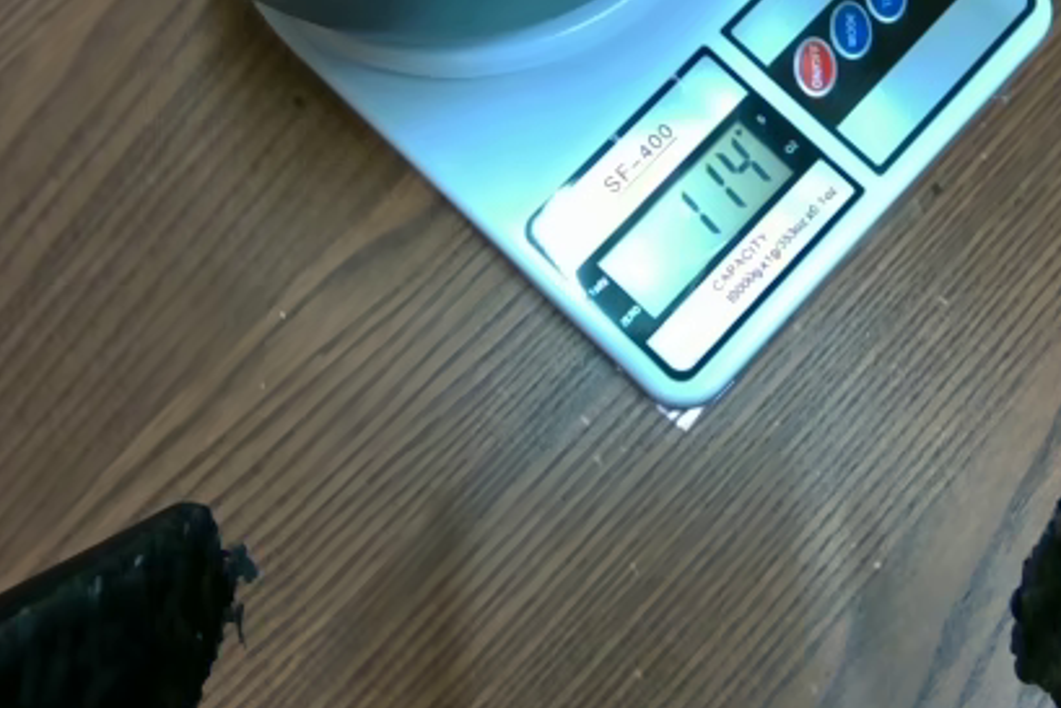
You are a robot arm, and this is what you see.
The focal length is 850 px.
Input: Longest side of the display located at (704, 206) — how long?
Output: The actual length of the display located at (704, 206) is close to 0.051 meters.
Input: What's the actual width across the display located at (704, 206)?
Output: Edge to edge, the display located at (704, 206) spans 0.021 meters.
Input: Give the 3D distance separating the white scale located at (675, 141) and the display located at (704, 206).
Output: The segment joining the white scale located at (675, 141) and the display located at (704, 206) has a length of 0.018 meters.
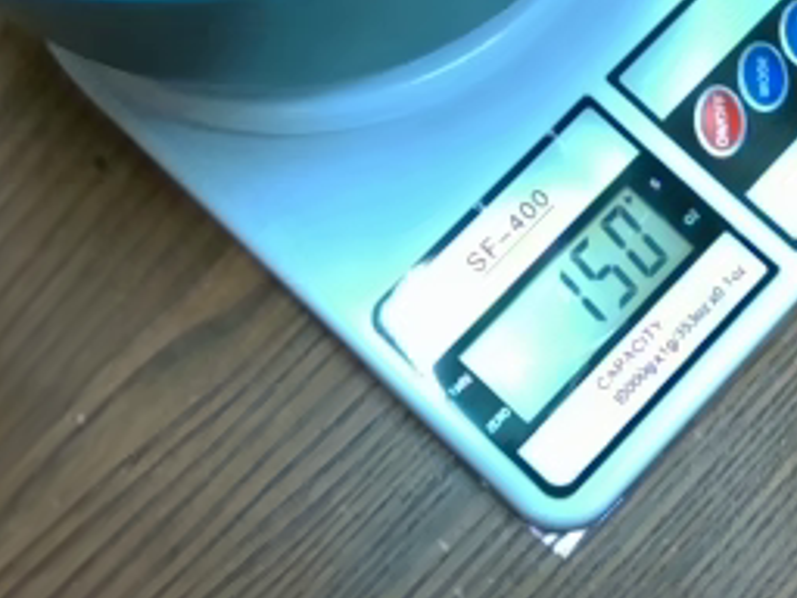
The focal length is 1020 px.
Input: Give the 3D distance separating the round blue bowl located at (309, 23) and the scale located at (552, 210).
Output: The segment joining the round blue bowl located at (309, 23) and the scale located at (552, 210) has a length of 0.075 meters.
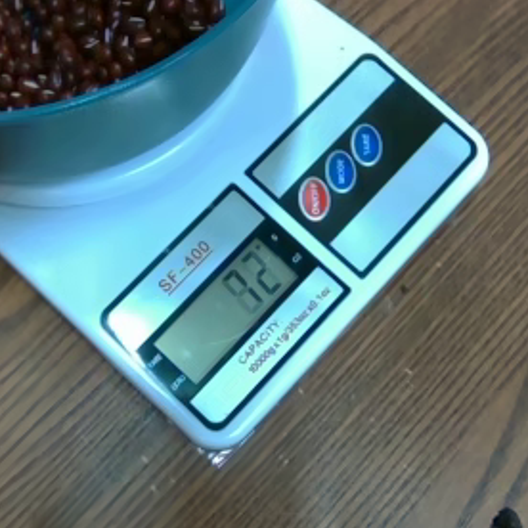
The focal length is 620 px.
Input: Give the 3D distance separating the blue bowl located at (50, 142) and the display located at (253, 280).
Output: The segment joining the blue bowl located at (50, 142) and the display located at (253, 280) has a length of 0.085 meters.
